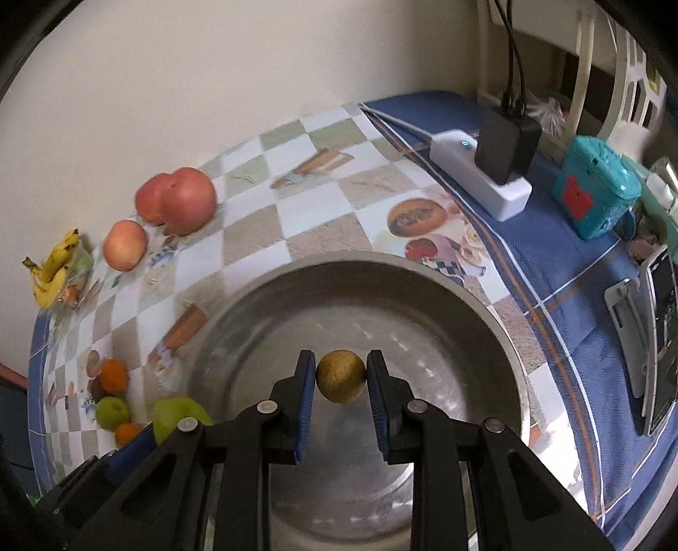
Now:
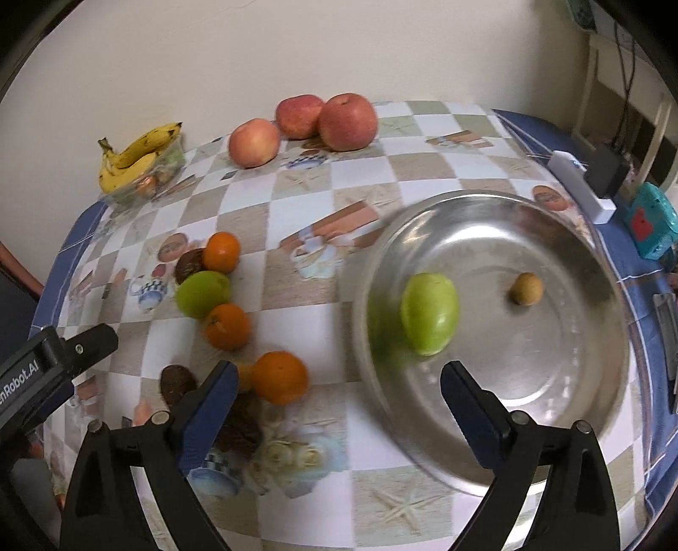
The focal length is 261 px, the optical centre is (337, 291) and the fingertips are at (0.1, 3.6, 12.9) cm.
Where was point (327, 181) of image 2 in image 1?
[172, 282]
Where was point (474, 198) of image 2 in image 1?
[273, 280]
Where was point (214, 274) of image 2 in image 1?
[110, 399]
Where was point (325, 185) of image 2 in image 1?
[170, 288]
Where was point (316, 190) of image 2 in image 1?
[164, 295]
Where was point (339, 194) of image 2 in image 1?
[178, 298]
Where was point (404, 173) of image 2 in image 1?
[232, 251]
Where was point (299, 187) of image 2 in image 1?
[154, 293]
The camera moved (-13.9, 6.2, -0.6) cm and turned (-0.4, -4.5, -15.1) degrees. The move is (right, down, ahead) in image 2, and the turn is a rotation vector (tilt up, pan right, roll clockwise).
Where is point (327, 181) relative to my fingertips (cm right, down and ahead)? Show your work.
Match in image 1: (172, 282)
Lens distortion: too large to triangulate
Depth ≈ 26.0 cm
Right of the camera ≈ -1.1 cm
Down from the camera ≈ -11.7 cm
From the fingertips = (right, down, depth) - fingertips = (-1.1, -11.7, 26.0) - (0.1, 3.6, 12.9) = (-1.2, -15.3, 13.1) cm
If I closed now, would that point be between the fingertips? no
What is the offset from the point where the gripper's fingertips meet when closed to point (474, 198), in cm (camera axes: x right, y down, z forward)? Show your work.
Match in image 1: (273, 280)
Lens distortion: too large to triangulate
Depth ≈ 18.9 cm
Right of the camera ≈ 11.6 cm
Down from the camera ≈ -7.9 cm
From the fingertips = (right, down, depth) - fingertips = (11.6, -7.9, 18.9) - (0.1, 3.6, 12.9) = (11.5, -11.5, 6.0) cm
If I closed now, would that point be between the fingertips? no
